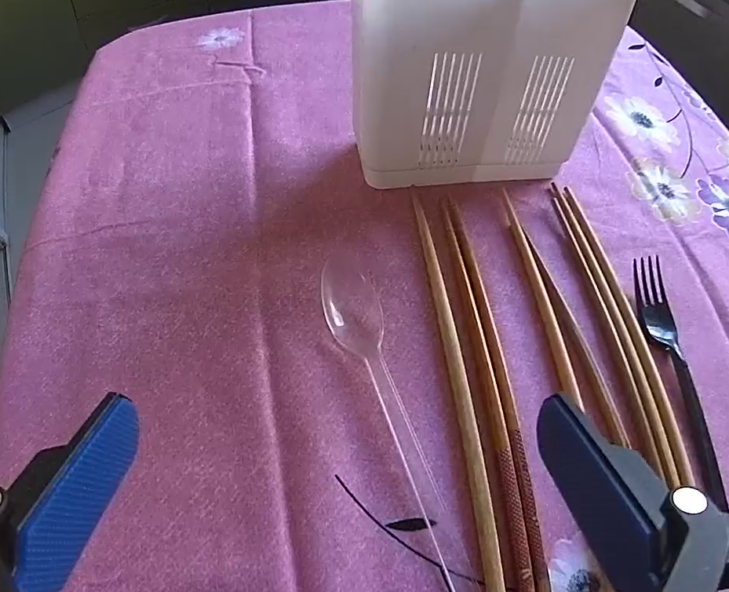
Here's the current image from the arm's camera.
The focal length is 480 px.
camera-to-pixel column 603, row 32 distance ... 19.3 centimeters
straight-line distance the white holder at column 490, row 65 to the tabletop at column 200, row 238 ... 18.0 centimeters
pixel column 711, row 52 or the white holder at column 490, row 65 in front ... the white holder at column 490, row 65
